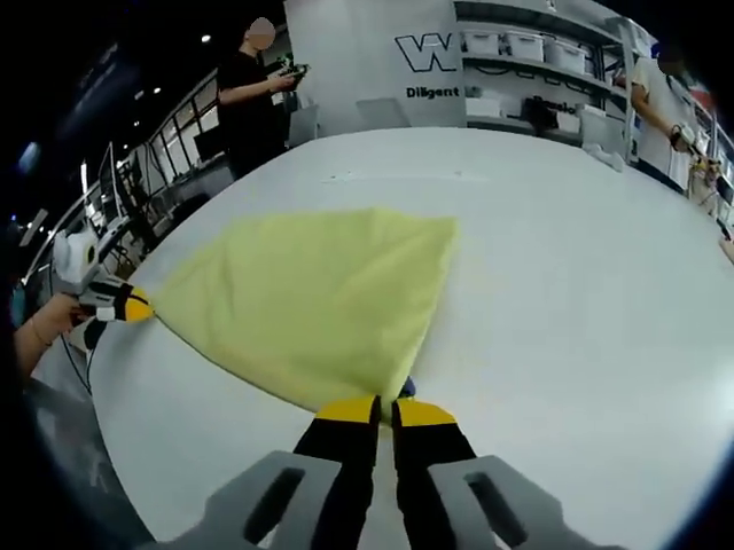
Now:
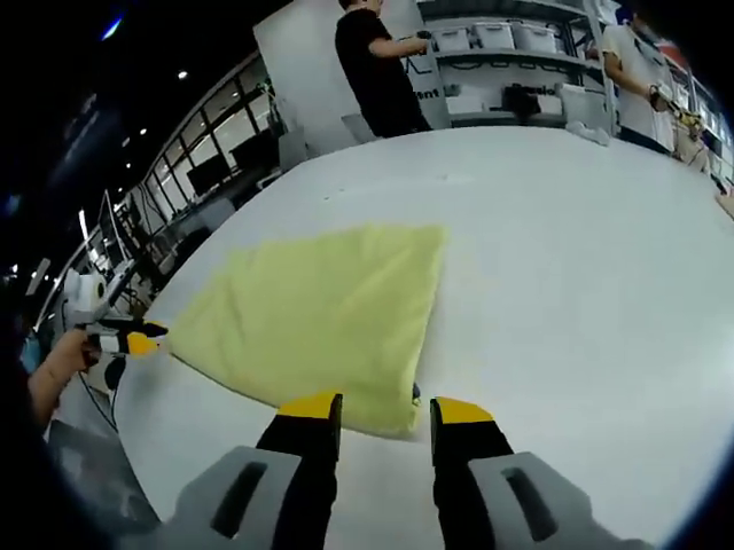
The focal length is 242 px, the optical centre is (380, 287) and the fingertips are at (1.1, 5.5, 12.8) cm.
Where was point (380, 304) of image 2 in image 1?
[381, 289]
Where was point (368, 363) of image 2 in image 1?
[364, 350]
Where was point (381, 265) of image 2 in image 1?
[389, 249]
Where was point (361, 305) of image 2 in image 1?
[364, 289]
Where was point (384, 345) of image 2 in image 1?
[384, 333]
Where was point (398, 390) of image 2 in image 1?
[392, 381]
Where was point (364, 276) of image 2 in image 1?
[370, 259]
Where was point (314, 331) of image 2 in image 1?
[307, 310]
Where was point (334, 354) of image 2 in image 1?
[326, 336]
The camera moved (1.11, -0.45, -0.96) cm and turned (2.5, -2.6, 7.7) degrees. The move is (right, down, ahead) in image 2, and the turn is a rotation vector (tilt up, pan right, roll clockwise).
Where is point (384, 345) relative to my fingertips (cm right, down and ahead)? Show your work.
In image 1: (384, 333)
Lens distortion: small
With the camera's turn undone = (384, 333) rotated by (-2.5, 2.6, -7.7) degrees = (402, 342)
Disparity in x = 402 - 384 = 18 px
Pixels from centre = 402 - 380 = 22 px
Depth = (focal length * move right - pixels from centre * move ahead) / disparity = (242 * 1.11 - 22 * (-0.96)) / 18 = (268.62 - (-21.12)) / 18 = 289.74 / 18 = 16.1 cm
Right of the camera = (x - centre x) * depth / focal length = (384 - 380) * 16.1 / 242 = 0.3 cm
Down from the camera = (y - centre y) * depth / focal length = (345 - 287) * 16.1 / 242 = 3.9 cm
Offset = (right, down, depth) - fingertips = (0.3, 3.9, 16.1) - (1.1, 5.5, 12.8) = (-0.8, -1.6, 3.3) cm
Between the fingers? no
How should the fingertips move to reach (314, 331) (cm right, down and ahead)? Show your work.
In image 1: (307, 310)
Lens distortion: small
With the camera's turn undone = (307, 310) rotated by (-2.5, 2.6, -7.7) degrees = (323, 329)
Disparity in x = 323 - 314 = 9 px, too small to triangulate
Depth by eye ~ 19.3 cm
Right of the camera ~ -5.4 cm
Down from the camera ~ 3.7 cm
Offset = (right, down, depth) - fingertips = (-5.4, 3.7, 19.3) - (1.1, 5.5, 12.8) = (-6.5, -1.8, 6.5) cm
Between the fingers? no
